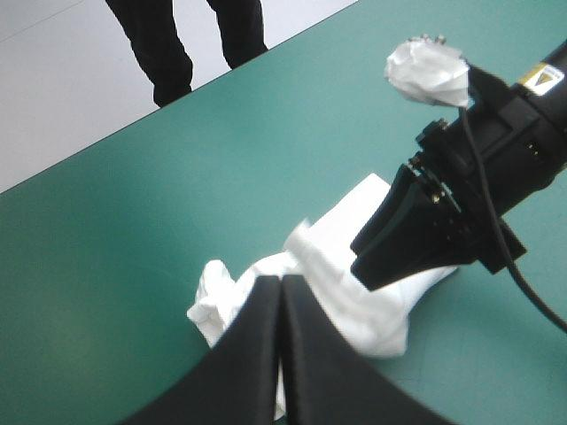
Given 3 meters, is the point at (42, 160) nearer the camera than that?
Yes.

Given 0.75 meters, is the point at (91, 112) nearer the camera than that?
No.

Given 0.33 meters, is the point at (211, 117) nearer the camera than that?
No.

